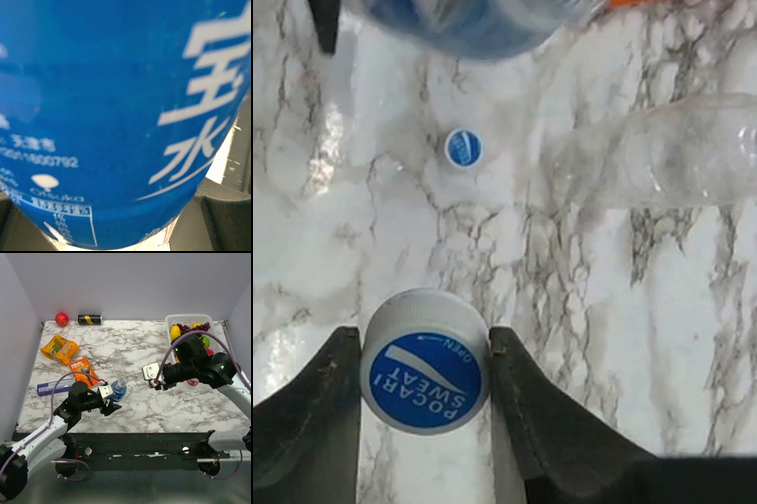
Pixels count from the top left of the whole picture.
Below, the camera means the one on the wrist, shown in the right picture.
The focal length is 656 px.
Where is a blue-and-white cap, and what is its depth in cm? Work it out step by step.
Pixel: (425, 383)
Opposite edges: (422, 433), (428, 292)
Span in pixels = √((428 - 422)² + (433 - 292)²) = 141 px
Real span ≈ 3.1 cm
Distance from the camera = focal length × real span / span in pixels = 656 × 3.1 / 141 = 14.4 cm
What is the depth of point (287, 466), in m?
0.07
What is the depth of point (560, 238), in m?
0.50
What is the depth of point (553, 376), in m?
0.50
